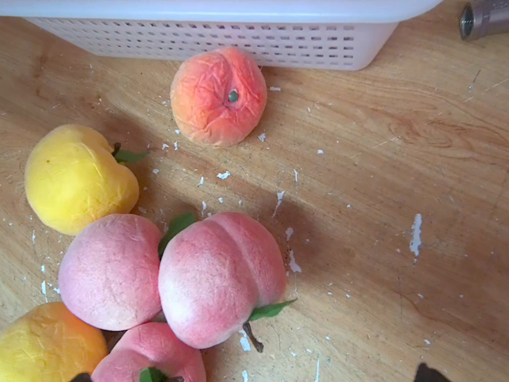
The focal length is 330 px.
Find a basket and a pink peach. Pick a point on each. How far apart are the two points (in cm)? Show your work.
Basket: at (306, 12), depth: about 17.1 cm
Pink peach: at (222, 271), depth: about 18.2 cm
Difference across the image: about 13.6 cm
Depth difference = 18.2 - 17.1 = 1.1 cm
Total distance = sqrt(difference across the image^2 + depth difference^2) = sqrt(13.6^2 + 1.1^2) = 13.6 cm
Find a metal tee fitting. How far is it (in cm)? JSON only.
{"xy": [501, 10], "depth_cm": 23.6}
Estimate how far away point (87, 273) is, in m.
0.200
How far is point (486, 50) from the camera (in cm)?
25.4
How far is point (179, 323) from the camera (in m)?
0.186
